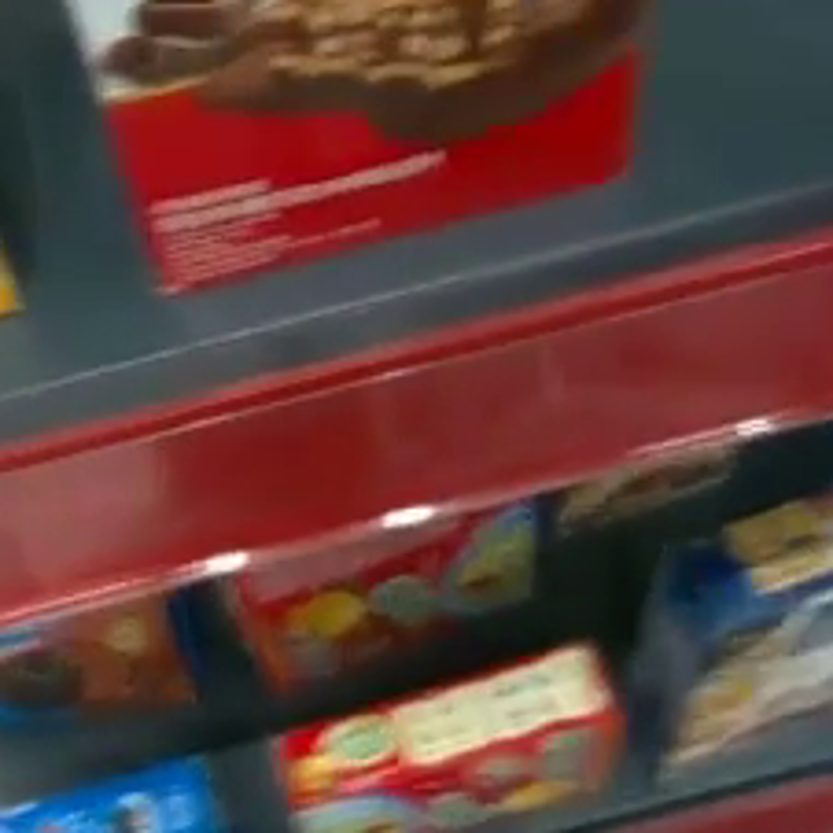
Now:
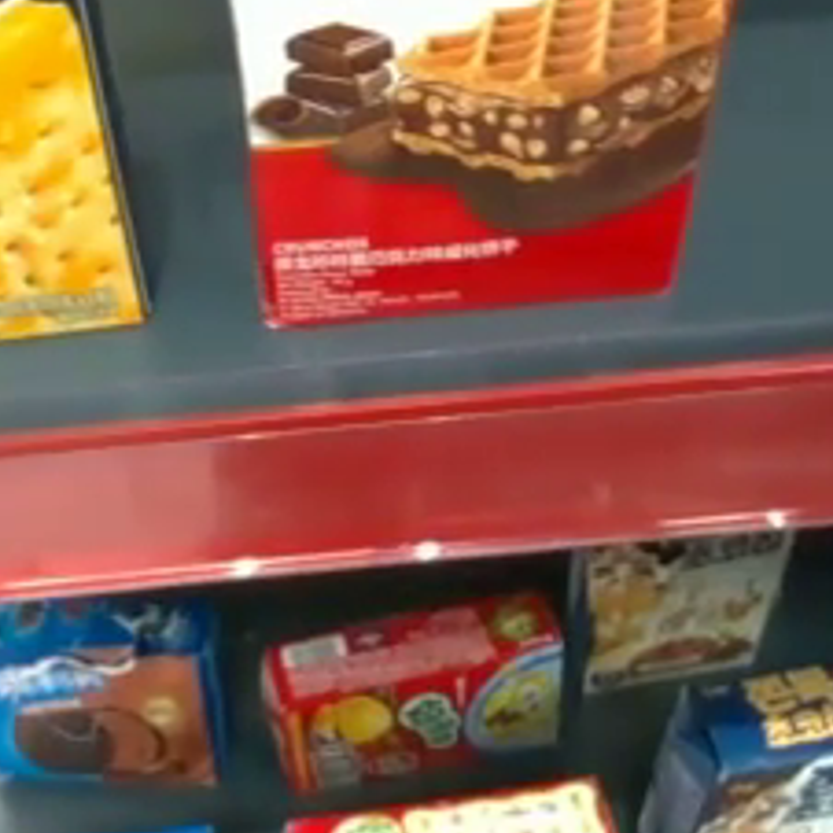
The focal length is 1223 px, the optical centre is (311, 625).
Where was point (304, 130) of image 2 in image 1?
[165, 72]
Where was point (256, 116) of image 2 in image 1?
[104, 64]
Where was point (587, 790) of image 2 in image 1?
[577, 654]
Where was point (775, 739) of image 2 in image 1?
[763, 586]
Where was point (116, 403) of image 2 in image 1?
[5, 418]
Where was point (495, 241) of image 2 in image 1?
[415, 158]
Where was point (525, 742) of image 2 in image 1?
[502, 601]
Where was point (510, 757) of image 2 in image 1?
[489, 617]
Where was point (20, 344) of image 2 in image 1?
out of view
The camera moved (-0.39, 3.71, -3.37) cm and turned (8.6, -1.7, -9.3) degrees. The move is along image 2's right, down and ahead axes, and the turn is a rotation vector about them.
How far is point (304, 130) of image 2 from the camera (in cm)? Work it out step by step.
Same point in image 1: (165, 72)
Lens distortion: small
With the camera's turn undone = (165, 72) rotated by (-8.6, 1.7, 9.3) degrees = (280, 268)
Parallax in y = 268 - 130 = 138 px
Pixels from centre = 268 - 625 = -357 px
Depth = (focal length * move down - pixels from centre * move ahead) / parallax = (1223 * 3.71 - (-357) * (-3.37)) / 138 = (4537.33 - 1203.09) / 138 = 3334.24 / 138 = 24.2 cm
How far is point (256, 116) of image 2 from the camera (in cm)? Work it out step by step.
Same point in image 1: (104, 64)
Lens distortion: small
With the camera's turn undone = (104, 64) rotated by (-8.6, 1.7, 9.3) degrees = (225, 253)
Parallax in y = 253 - 116 = 137 px
Pixels from centre = 253 - 625 = -372 px
Depth = (focal length * move down - pixels from centre * move ahead) / parallax = (1223 * 3.71 - (-372) * (-3.37)) / 137 = (4537.33 - 1253.64) / 137 = 3283.69 / 137 = 24.0 cm
